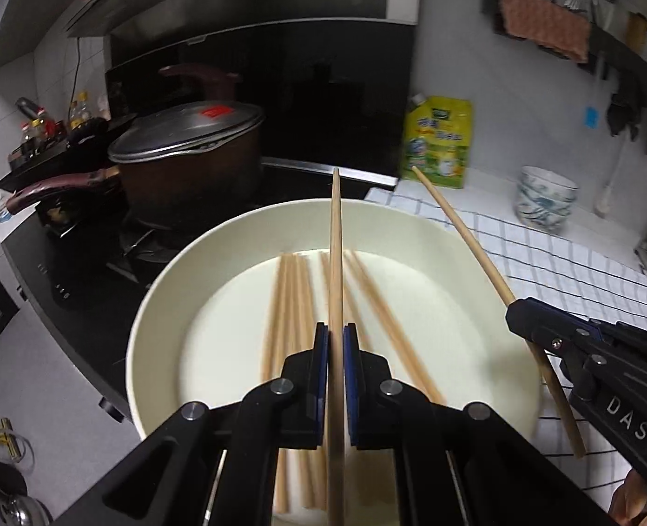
The nearer to the camera, of pixel (256, 410) and pixel (506, 142), is pixel (256, 410).
The distance from the camera to pixel (526, 315) is 12cm.
Pixel (205, 348) is farther from the camera than pixel (541, 328) by 11cm.
The camera sees pixel (569, 187) at a depth of 32cm.
The camera is separated from pixel (375, 327) by 24cm.
